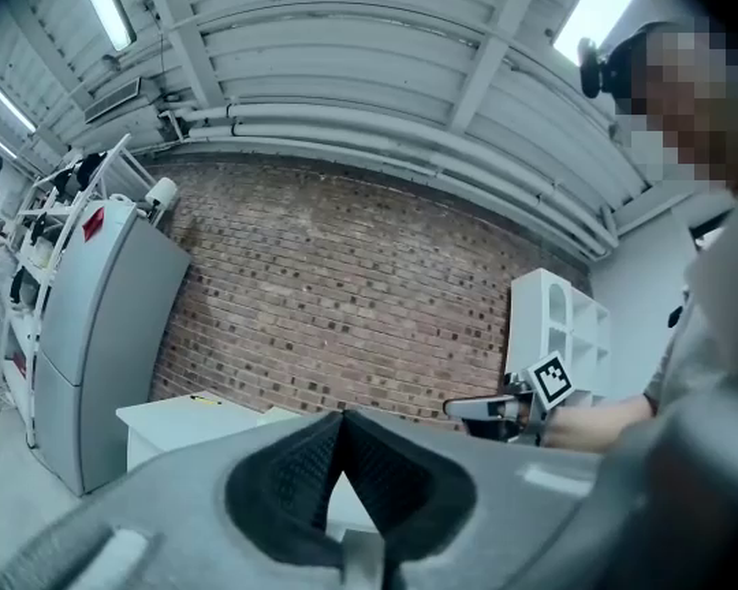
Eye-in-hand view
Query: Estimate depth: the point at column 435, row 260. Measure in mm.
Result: It's roughly 1350 millimeters from the lens.
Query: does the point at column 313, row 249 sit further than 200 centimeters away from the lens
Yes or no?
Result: no
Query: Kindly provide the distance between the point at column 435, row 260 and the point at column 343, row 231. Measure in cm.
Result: approx 62.3 centimeters
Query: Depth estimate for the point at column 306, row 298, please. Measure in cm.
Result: It's about 114.8 centimeters away.
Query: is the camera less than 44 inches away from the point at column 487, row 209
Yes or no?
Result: no
